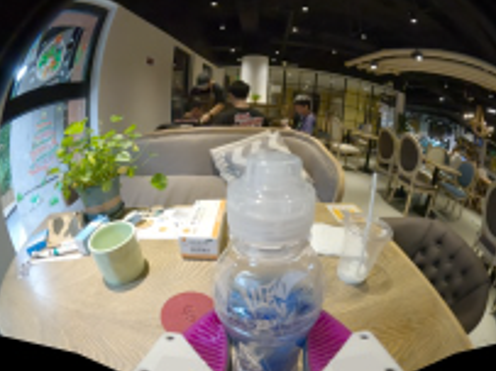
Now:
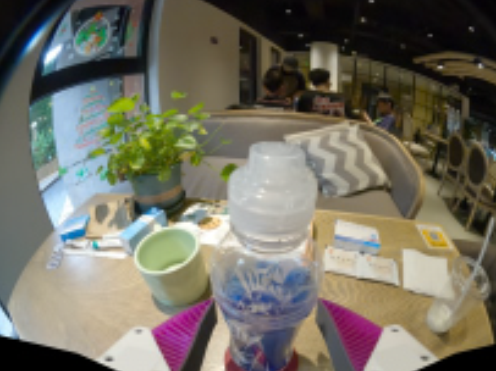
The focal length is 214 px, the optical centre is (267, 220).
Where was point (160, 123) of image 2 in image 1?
[102, 143]
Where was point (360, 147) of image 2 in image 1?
[280, 152]
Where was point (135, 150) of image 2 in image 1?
[84, 166]
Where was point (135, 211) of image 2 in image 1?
[85, 220]
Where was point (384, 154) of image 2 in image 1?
[305, 155]
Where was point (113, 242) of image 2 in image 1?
[70, 247]
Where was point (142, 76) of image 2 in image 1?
[84, 101]
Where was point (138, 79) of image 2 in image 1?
[80, 104]
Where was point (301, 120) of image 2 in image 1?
[225, 134]
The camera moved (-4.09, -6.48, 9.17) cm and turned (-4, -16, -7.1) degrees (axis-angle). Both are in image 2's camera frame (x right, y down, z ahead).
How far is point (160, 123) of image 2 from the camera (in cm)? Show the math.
Same point in image 1: (102, 143)
Lens distortion: too large to triangulate
Depth ~ 36.5 cm
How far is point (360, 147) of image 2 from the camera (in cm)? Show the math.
Same point in image 1: (280, 152)
Lens distortion: too large to triangulate
Depth ~ 107.6 cm
